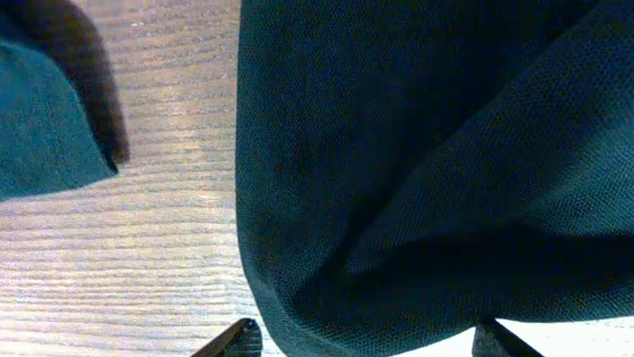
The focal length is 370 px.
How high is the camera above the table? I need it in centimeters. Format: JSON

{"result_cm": 10.9}

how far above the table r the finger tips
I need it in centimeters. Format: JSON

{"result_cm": 3.0}

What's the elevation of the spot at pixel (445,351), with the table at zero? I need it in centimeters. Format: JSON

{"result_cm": 0.0}

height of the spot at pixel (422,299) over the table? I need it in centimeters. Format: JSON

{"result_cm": 1.7}

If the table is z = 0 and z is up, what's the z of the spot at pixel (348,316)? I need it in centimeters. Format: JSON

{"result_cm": 2.0}

